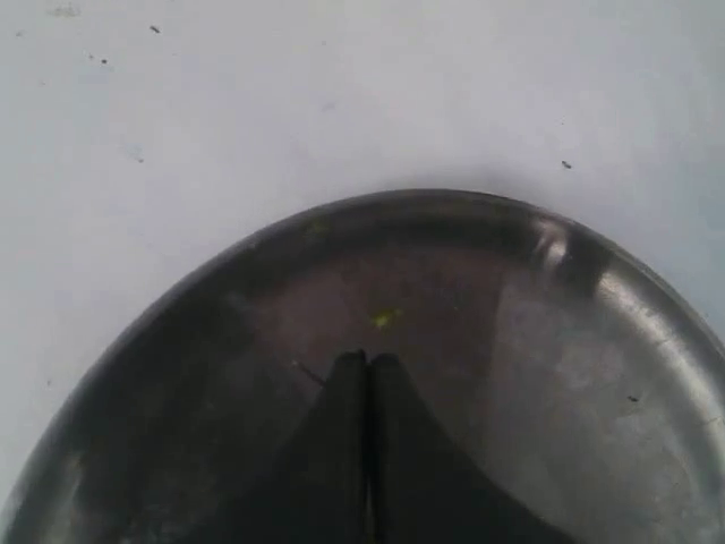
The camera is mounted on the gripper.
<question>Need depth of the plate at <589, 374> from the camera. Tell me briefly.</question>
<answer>Estimated at 20.2 centimetres.</answer>
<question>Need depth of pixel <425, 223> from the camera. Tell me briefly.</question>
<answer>Estimated at 19.7 centimetres.</answer>
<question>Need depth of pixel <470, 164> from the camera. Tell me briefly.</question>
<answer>Estimated at 21.8 centimetres.</answer>
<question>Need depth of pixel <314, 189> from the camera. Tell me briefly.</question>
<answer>Estimated at 19.8 centimetres.</answer>
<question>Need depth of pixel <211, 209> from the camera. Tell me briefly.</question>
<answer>Estimated at 19.1 centimetres.</answer>
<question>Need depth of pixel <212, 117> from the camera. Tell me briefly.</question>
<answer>Estimated at 20.0 centimetres.</answer>
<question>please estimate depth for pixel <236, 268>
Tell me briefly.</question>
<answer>Roughly 17.7 centimetres from the viewpoint.</answer>
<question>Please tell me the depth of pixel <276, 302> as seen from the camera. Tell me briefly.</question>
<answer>Maybe 17.8 centimetres.</answer>
